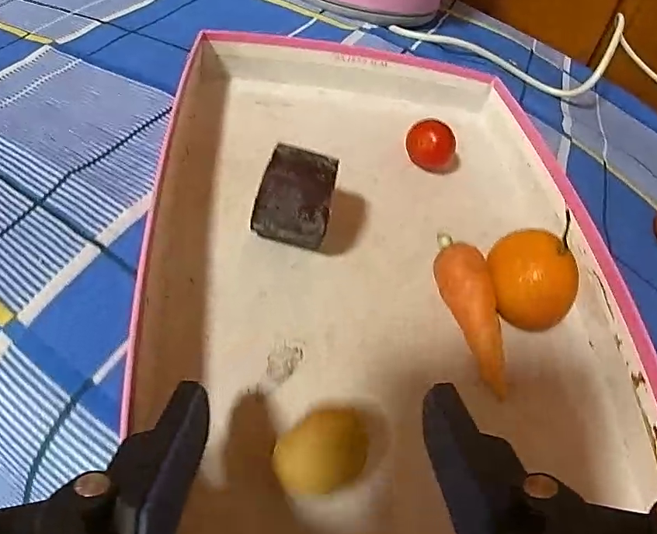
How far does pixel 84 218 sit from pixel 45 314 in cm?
4.7

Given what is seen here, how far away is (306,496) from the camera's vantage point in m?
0.13

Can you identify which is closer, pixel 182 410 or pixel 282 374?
pixel 182 410

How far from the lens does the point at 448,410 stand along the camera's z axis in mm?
96

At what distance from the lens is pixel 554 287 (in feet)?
0.55

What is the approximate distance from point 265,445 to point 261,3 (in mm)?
338

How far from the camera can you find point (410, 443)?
0.15 m

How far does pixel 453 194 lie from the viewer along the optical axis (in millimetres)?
232

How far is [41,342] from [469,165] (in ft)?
0.73

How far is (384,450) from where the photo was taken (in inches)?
5.65

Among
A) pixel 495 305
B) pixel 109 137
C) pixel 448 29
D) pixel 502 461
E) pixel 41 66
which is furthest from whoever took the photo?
pixel 448 29

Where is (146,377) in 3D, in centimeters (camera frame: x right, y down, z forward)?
(-5.2, 3.2, 12.7)

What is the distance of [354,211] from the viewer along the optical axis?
20.8cm

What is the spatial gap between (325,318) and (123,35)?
0.26 metres

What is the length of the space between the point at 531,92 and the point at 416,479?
0.32 metres

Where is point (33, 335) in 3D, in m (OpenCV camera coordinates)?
(-0.101, 0.024, 0.141)

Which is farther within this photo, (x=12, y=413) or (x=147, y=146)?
(x=147, y=146)

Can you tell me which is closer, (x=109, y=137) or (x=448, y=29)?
(x=109, y=137)

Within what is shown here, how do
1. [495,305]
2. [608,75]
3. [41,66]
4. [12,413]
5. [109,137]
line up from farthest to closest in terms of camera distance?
[608,75]
[41,66]
[109,137]
[495,305]
[12,413]

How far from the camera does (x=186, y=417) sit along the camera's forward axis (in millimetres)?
91

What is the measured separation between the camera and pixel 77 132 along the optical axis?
21.0 centimetres

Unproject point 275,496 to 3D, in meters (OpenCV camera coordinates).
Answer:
(-0.015, 0.067, 0.127)
